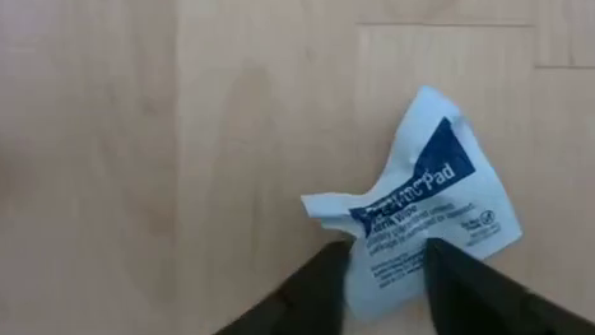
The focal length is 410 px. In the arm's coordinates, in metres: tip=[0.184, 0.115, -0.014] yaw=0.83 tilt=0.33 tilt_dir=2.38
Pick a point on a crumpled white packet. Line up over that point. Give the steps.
Crumpled white packet: pixel (424, 208)
Going straight down, the gripper lands at: (382, 253)
Error right in the image ≈ 0.008 m
Error up in the image ≈ 0.014 m
Image right, in the arm's axes = (cos(yaw), sin(yaw)) = (cos(0.83), sin(0.83)) = (0.675, 0.738)
Image up, in the arm's axes = (-sin(yaw), cos(yaw)) = (-0.738, 0.675)
Move = error right × image right + error up × image up = 0.008 × (0.675, 0.738) + 0.014 × (-0.738, 0.675) = (-0.005, 0.015) m
Target = tip + move = (0.184, 0.115) + (-0.005, 0.015) = (0.179, 0.130) m
Length of the move = √((-0.005)² + 0.015²) = 0.016 m
Lined up to begin with (within 0.02 m)? 0.016 < 0.02, so yes
